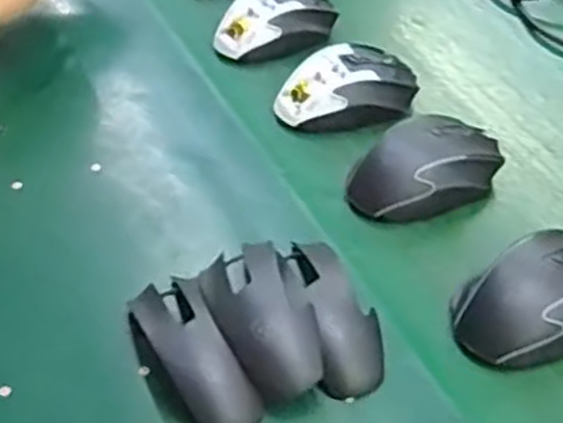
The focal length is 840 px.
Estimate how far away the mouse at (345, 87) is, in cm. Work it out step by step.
Endpoints: (275, 98), (418, 87)
Actual size ~ 11.5 cm
Apparent size = sqrt((418 - 275)**2 + (98 - 87)**2) = 143 px
Distance from the camera = focal length * actual size / apparent size = 840 * 11.5 / 143 = 67.6 cm
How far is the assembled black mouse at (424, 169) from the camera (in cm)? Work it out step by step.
Endpoints: (345, 197), (498, 144)
Actual size ~ 11.8 cm
Apparent size = sqrt((498 - 345)**2 + (197 - 144)**2) = 162 px
Distance from the camera = focal length * actual size / apparent size = 840 * 11.8 / 162 = 61.2 cm
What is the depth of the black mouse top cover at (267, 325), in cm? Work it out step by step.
Endpoints: (222, 256), (307, 398)
Actual size ~ 9.8 cm
Apparent size = sqrt((307 - 222)**2 + (398 - 256)**2) = 165 px
Distance from the camera = focal length * actual size / apparent size = 840 * 9.8 / 165 = 49.9 cm
